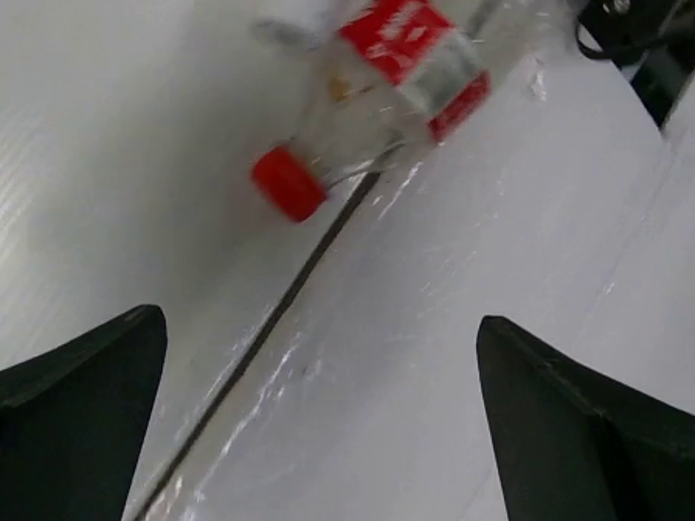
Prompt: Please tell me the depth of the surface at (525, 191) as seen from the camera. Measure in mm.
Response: 313 mm

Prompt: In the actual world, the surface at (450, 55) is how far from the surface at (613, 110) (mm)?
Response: 154 mm

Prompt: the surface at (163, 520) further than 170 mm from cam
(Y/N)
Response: Y

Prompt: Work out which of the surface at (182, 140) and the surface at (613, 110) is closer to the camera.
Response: the surface at (182, 140)

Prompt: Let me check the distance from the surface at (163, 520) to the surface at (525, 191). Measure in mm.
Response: 230 mm

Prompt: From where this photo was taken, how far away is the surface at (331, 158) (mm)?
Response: 240 mm

